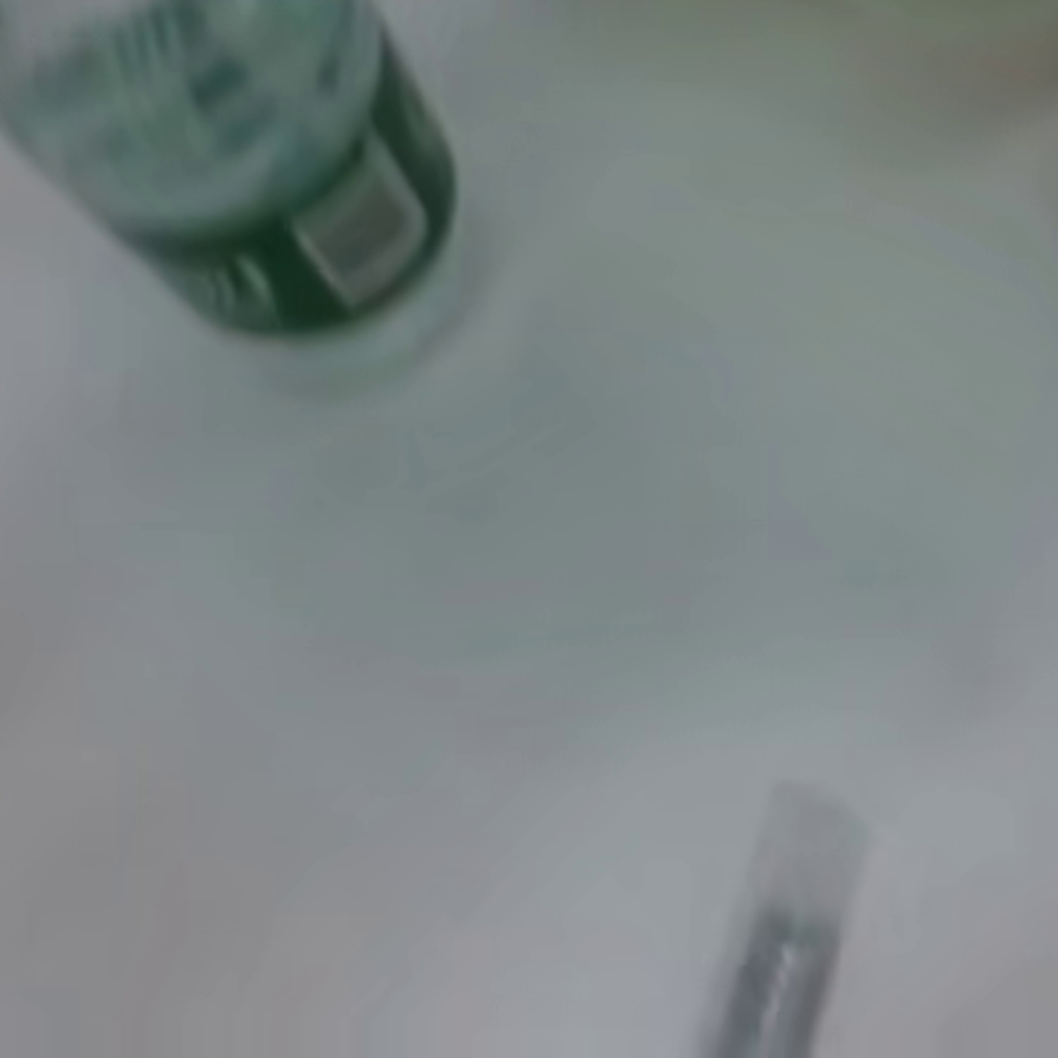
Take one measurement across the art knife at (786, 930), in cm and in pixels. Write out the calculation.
Physical size ≈ 1.7 cm
Endpoints: (741, 918), (839, 946)
Size in pixels = √((839 − 741)² + (946 − 918)²) = 102 px
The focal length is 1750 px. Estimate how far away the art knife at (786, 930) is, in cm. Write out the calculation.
Depth = focal length × physical size ÷ size in pixels = 1750 × 1.7 ÷ 102 = 29.2 cm
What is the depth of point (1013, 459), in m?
0.327
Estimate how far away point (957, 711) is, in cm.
31.0
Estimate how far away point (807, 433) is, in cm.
33.2
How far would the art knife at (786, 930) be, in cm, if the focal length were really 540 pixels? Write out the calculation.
Depth = focal length × physical size ÷ size in pixels = 540 × 1.7 ÷ 102 = 9.0 cm
